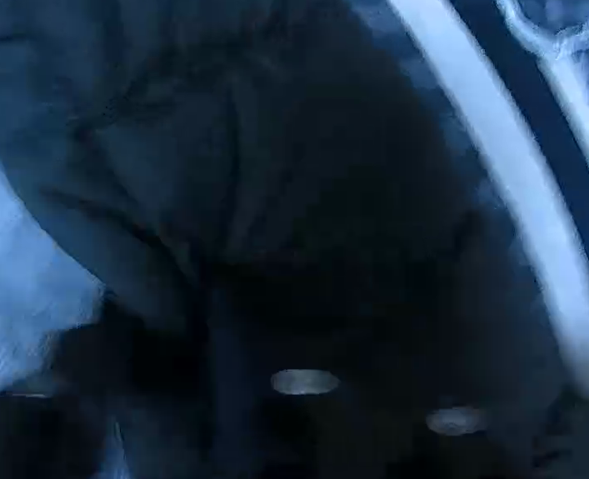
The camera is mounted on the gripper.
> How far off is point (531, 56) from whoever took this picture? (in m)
0.31m
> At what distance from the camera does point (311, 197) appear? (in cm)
13cm
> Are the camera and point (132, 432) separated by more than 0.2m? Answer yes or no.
no
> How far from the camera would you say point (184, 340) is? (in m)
0.10m
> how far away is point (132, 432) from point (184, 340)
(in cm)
2cm
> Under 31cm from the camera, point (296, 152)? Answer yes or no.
yes
